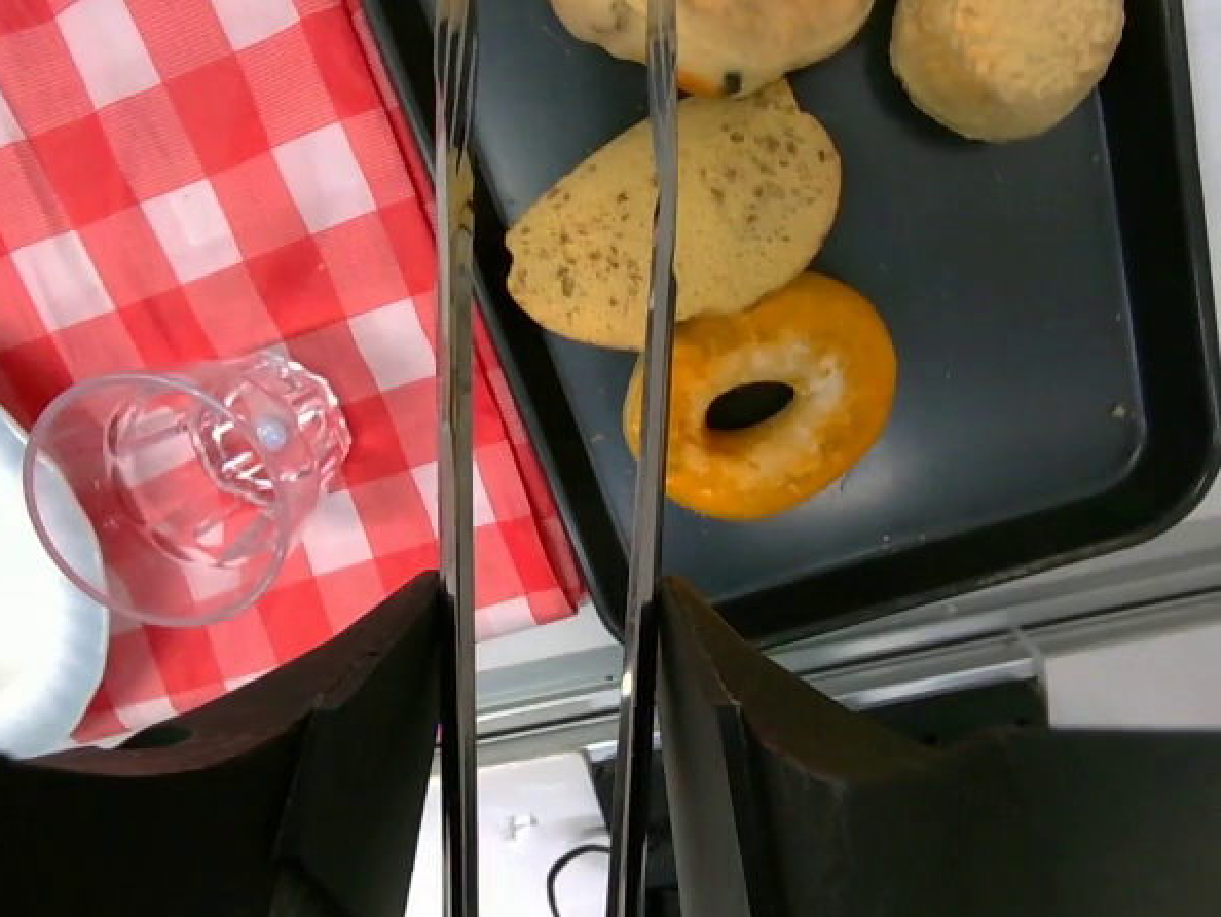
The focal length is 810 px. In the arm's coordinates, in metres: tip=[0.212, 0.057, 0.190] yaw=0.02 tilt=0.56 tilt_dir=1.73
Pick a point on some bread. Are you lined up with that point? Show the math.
Bread: pixel (1000, 70)
Going straight down, the gripper lands at: (609, 393)
Gap right in the image ≈ 0.119 m
Gap up in the image ≈ 0.109 m
Image right, in the arm's axes = (cos(yaw), sin(yaw)) = (cos(0.02), sin(0.02)) = (1.000, 0.020)
Image up, in the arm's axes = (-sin(yaw), cos(yaw)) = (-0.020, 1.000)
Move = gap right * image right + gap up * image up = 0.119 * (1.000, 0.020) + 0.109 * (-0.020, 1.000) = (0.117, 0.111) m
New position = tip + move = (0.212, 0.057) + (0.117, 0.111) = (0.329, 0.168) m
Length of the move = sqrt(0.117^2 + 0.111^2) = 0.161 m
Lined up (within 0.02 m)? 0.161 >= 0.02, so no
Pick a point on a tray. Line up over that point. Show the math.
Tray: pixel (1037, 278)
Going straight down, the gripper lands at: (609, 393)
Gap right in the image ≈ 0.157 m
Gap up in the image ≈ 0.046 m
Image right, in the arm's axes = (cos(yaw), sin(yaw)) = (cos(0.02), sin(0.02)) = (1.000, 0.020)
Image up, in the arm's axes = (-sin(yaw), cos(yaw)) = (-0.020, 1.000)
Move = gap right * image right + gap up * image up = 0.157 * (1.000, 0.020) + 0.046 * (-0.020, 1.000) = (0.156, 0.049) m
New position = tip + move = (0.212, 0.057) + (0.156, 0.049) = (0.368, 0.106) m
Length of the move = sqrt(0.156^2 + 0.049^2) = 0.164 m
Lined up to begin with (within 0.02 m)? 0.164 >= 0.02, so no
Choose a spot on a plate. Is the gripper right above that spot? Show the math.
Plate: pixel (3, 638)
Going straight down, the gripper lands at: (609, 393)
Gap right in the image ≈ -0.263 m
Gap up in the image ≈ -0.108 m
Image right, in the arm's axes = (cos(yaw), sin(yaw)) = (cos(0.02), sin(0.02)) = (1.000, 0.020)
Image up, in the arm's axes = (-sin(yaw), cos(yaw)) = (-0.020, 1.000)
Move = gap right * image right + gap up * image up = -0.263 * (1.000, 0.020) + (-0.108) * (-0.020, 1.000) = (-0.261, -0.113) m
New position = tip + move = (0.212, 0.057) + (-0.261, -0.113) = (-0.049, -0.056) m
Length of the move = sqrt((-0.261)^2 + (-0.113)^2) = 0.284 m
Lined up (within 0.02 m)? 0.284 >= 0.02, so no
